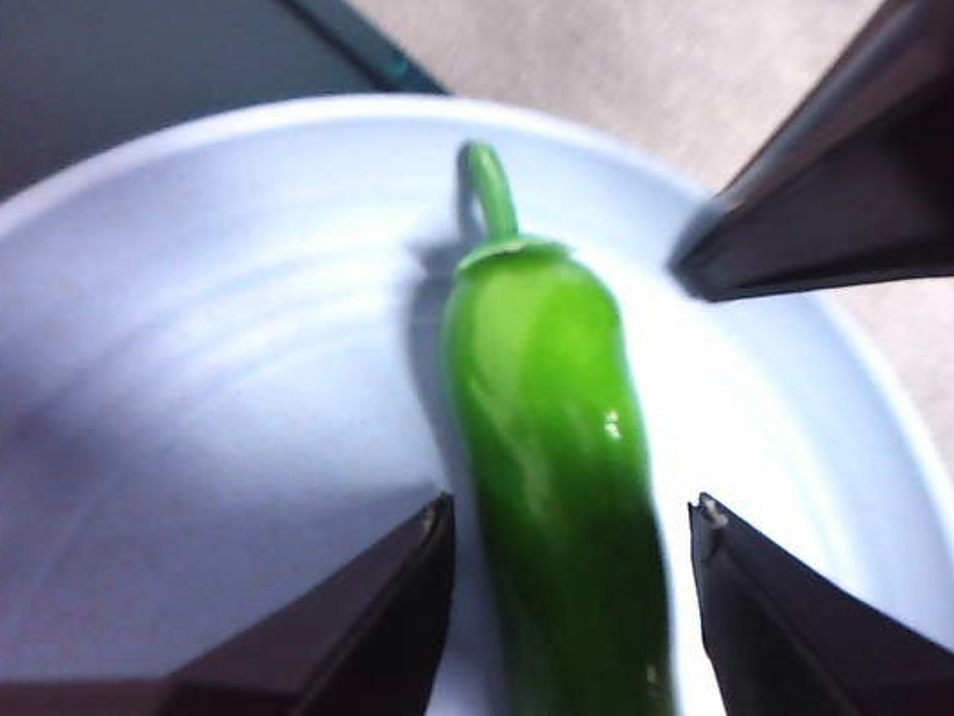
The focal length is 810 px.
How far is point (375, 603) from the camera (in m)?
0.094
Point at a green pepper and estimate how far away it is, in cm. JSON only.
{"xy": [544, 401], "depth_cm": 13.4}
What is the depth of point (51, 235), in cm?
12.7
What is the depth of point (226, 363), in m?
0.155
